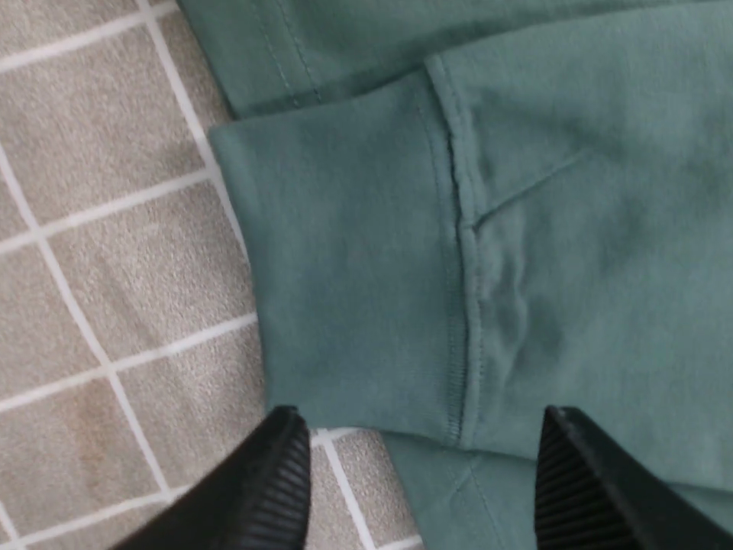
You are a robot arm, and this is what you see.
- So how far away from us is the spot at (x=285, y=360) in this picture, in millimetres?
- 190mm
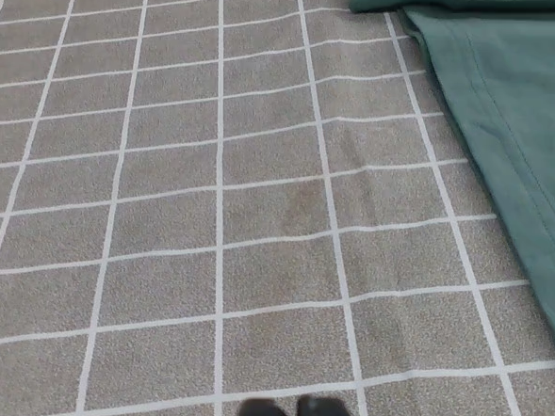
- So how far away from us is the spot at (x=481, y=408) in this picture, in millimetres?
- 272mm
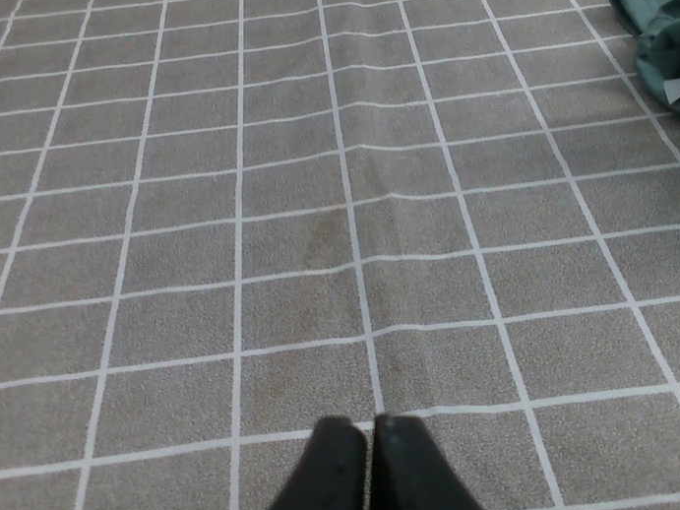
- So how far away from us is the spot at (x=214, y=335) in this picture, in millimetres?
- 329mm
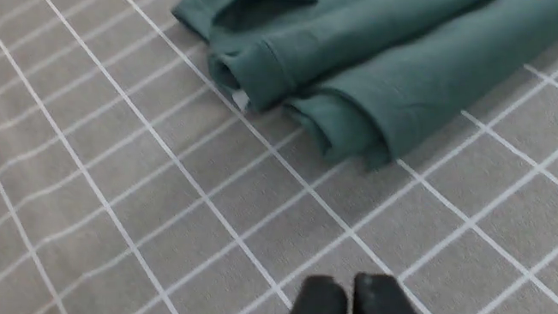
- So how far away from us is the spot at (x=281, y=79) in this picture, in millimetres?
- 435mm
